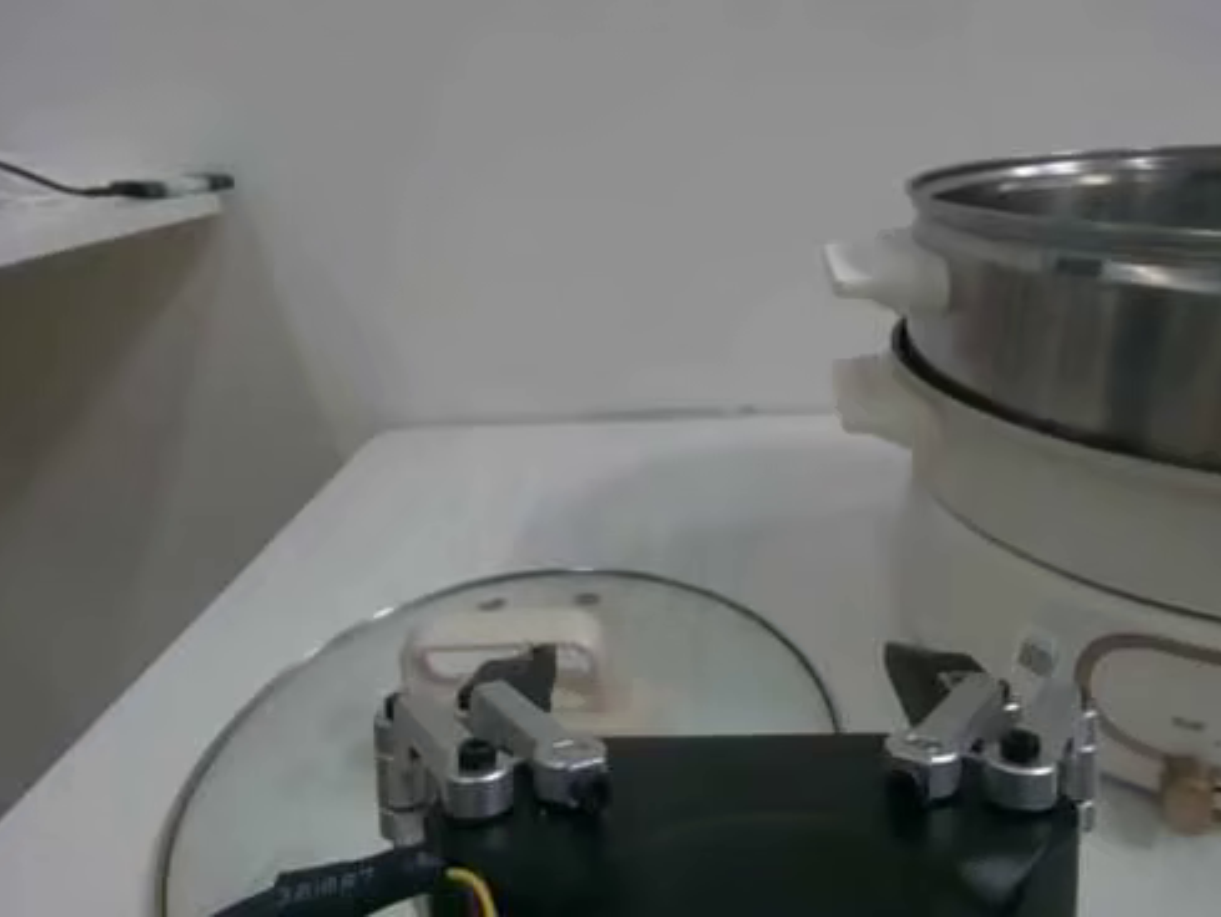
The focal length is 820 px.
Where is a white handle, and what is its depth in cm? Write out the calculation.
Position in the image: (885, 272)
Opposite edges: (832, 282), (945, 266)
Apparent size = sqrt((945 - 832)^2 + (282 - 266)^2) = 114 px
Actual size: about 4.5 cm
Distance = focal length * actual size / apparent size = 820 * 4.5 / 114 = 32.4 cm
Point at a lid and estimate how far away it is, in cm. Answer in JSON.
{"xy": [676, 664], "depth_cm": 41.1}
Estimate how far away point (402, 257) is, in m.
0.665
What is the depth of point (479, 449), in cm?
67.0
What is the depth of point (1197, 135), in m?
0.601
